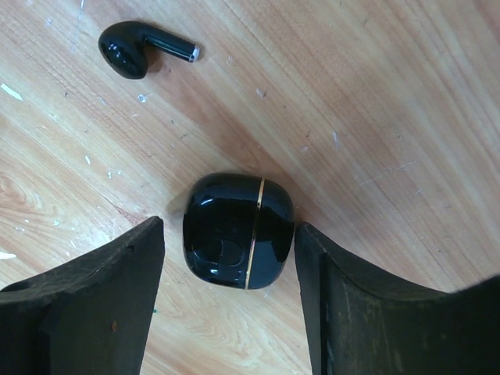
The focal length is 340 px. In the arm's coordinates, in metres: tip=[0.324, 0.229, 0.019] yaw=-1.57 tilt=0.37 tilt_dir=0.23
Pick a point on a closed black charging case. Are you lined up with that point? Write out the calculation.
Closed black charging case: at (238, 230)
Where the gripper would land: (228, 226)
Error right in the picture ≈ 0.007 m
Error up in the picture ≈ 0.011 m
Picture right, in the arm's axes = (cos(yaw), sin(yaw)) = (cos(-1.57), sin(-1.57)) = (0.001, -1.000)
Picture up, in the arm's axes = (-sin(yaw), cos(yaw)) = (1.000, 0.001)
Move = error right · picture right + error up · picture up = 0.007 · (0.001, -1.000) + 0.011 · (1.000, 0.001) = (0.011, -0.007) m
Target = tip + move = (0.324, 0.229) + (0.011, -0.007) = (0.335, 0.222) m
Length of the move = √(0.011² + (-0.007)²) = 0.013 m
Lined up (within 0.02 m)? 0.013 < 0.02, so yes
